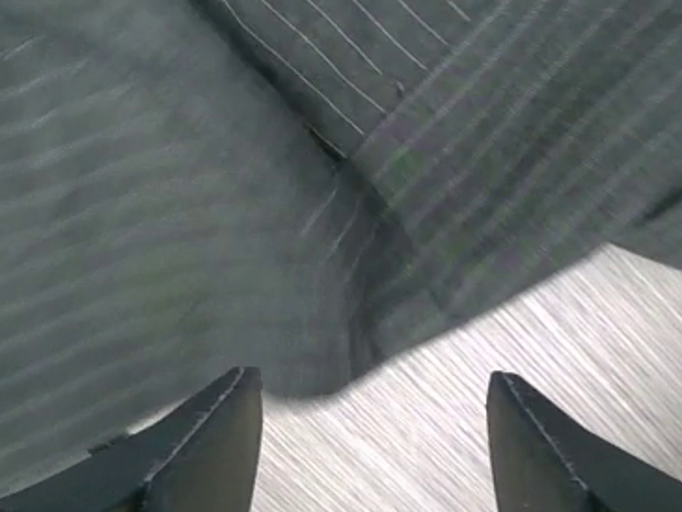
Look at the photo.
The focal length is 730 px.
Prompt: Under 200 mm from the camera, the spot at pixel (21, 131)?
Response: No

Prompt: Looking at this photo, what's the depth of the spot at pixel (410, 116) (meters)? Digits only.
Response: 0.278

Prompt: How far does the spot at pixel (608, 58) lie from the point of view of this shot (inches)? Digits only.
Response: 9.8

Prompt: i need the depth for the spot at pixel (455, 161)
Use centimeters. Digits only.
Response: 27.6

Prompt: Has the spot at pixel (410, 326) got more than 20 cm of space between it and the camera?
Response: Yes

